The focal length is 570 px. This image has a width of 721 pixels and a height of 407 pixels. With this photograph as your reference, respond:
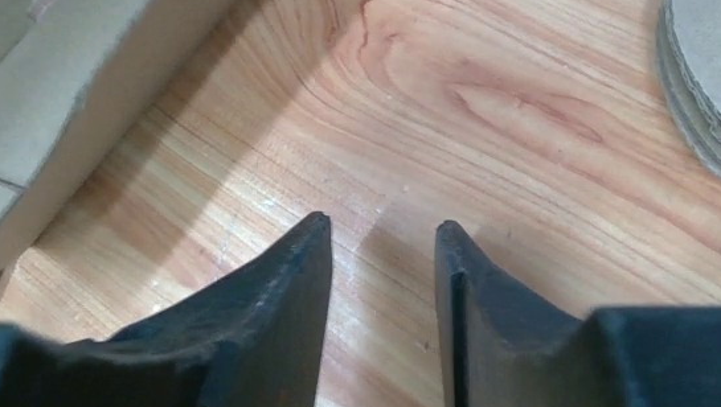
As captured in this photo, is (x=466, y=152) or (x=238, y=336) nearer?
(x=238, y=336)

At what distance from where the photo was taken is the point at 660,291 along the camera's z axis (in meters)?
0.15

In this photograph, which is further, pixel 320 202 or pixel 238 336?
pixel 320 202

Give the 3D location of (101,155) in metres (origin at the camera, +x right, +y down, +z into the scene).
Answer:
(-0.085, -0.016, 0.192)

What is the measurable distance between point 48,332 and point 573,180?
0.569ft

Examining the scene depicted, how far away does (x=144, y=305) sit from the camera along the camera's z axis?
0.19m

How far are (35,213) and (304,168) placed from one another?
8.4 centimetres

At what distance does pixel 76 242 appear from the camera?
0.651ft

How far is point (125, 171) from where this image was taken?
0.20 meters

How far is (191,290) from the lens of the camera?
18.5 centimetres

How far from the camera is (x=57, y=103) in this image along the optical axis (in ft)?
0.67

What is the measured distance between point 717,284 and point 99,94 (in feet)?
0.58

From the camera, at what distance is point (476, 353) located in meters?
0.08

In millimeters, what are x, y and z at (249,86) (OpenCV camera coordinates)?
(-37, -40, 192)

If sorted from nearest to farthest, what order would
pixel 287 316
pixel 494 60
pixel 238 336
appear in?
pixel 238 336
pixel 287 316
pixel 494 60

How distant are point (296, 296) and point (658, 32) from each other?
0.12 meters

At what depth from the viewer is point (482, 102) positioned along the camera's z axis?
6.73 inches

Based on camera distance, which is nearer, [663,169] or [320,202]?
[663,169]

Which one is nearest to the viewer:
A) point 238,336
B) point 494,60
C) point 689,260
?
point 238,336

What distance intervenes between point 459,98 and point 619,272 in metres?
0.07

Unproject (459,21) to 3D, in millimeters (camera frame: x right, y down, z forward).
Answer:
(32, -59, 177)

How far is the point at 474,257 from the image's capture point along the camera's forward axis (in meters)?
0.11

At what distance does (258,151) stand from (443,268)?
84 millimetres
